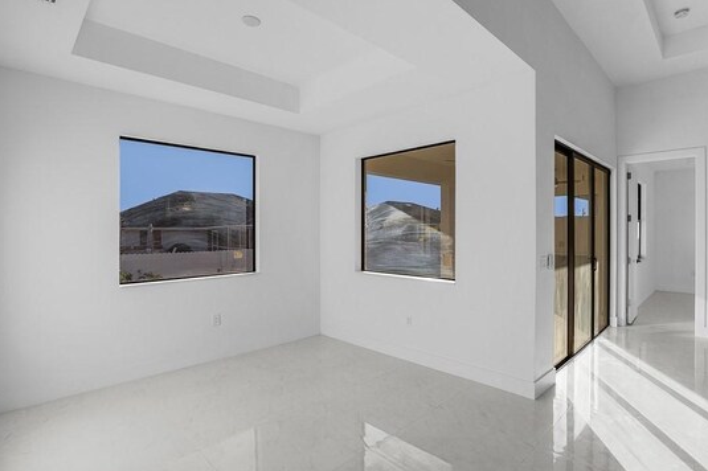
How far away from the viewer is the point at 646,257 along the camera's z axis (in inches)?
288

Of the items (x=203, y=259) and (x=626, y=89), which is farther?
(x=626, y=89)

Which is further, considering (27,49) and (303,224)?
(303,224)

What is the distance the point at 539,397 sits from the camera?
3.09 metres

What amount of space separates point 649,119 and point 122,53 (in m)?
5.88

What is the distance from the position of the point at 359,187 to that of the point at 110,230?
8.44ft

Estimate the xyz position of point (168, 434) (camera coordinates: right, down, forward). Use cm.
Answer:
(-124, 134, 271)

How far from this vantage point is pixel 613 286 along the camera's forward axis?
5.10 meters

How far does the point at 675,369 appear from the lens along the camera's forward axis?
355cm

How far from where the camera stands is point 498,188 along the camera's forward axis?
3312 millimetres

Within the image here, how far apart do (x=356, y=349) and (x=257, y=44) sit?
3246 mm

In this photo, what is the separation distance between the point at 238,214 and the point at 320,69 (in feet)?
6.12

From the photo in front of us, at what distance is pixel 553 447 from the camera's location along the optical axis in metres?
2.37

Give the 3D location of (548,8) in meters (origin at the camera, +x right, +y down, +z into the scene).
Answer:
(1.65, -1.92, 3.25)

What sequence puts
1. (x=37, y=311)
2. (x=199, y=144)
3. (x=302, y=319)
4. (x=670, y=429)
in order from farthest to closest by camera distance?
(x=302, y=319)
(x=199, y=144)
(x=37, y=311)
(x=670, y=429)

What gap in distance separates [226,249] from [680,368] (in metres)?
4.75

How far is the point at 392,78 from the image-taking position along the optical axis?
336 cm

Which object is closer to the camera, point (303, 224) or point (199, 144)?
point (199, 144)

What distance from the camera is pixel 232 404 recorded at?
10.4 ft

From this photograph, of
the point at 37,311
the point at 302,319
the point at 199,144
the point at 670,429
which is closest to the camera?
the point at 670,429

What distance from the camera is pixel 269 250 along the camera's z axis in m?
4.75

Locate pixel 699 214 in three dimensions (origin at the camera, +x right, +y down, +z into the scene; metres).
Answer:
(4.26, -0.25, 4.62)

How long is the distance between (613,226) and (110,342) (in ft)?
19.3
